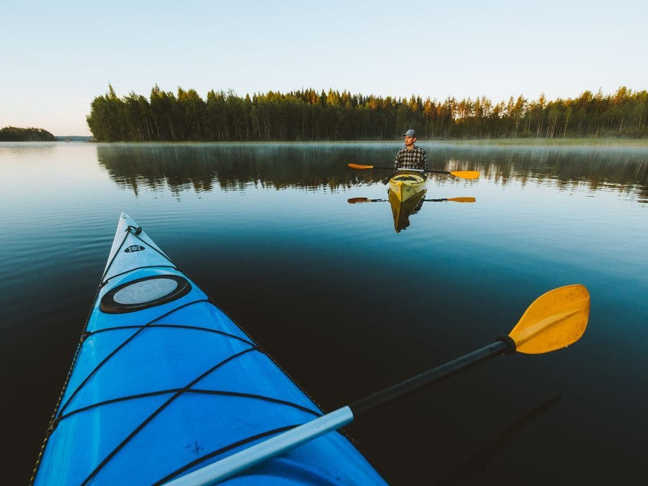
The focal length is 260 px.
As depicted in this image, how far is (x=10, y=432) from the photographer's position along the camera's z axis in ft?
11.5

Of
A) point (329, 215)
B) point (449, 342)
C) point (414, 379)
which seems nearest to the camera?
point (414, 379)

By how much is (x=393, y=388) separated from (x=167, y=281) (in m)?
4.08

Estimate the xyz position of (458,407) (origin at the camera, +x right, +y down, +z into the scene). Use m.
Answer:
(1.89, 2.30, 3.57)

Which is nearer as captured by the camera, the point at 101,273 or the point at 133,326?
the point at 133,326

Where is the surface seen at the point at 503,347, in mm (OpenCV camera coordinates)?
(2089, 1213, 2933)

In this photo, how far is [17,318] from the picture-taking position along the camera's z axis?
5411 millimetres

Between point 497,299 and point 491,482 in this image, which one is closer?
point 491,482

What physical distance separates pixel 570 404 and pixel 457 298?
2508mm

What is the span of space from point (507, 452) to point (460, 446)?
1.78ft

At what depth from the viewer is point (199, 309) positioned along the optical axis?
4.00 meters

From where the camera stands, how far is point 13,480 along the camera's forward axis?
3047mm

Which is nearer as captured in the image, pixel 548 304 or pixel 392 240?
pixel 548 304

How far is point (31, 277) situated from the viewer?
685cm

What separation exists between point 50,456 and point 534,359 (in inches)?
243

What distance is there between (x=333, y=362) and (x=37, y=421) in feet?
13.0

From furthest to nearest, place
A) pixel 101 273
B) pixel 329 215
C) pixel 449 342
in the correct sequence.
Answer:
pixel 329 215 → pixel 101 273 → pixel 449 342

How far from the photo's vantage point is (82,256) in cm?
816

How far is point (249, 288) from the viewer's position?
644 centimetres

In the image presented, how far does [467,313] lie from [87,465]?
18.9 feet

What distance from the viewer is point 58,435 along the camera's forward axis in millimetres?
2439

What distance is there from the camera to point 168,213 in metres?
12.4

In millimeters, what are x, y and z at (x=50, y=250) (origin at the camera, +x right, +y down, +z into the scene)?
(-8231, 226, 8452)
